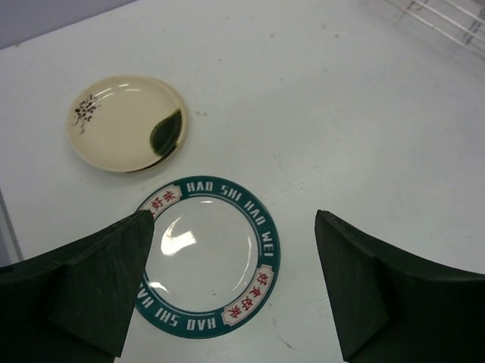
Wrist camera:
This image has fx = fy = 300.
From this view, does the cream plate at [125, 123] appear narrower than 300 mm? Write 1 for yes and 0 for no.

1

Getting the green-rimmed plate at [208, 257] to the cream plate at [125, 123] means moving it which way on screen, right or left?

Left

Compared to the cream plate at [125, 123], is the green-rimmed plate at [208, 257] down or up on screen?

Down

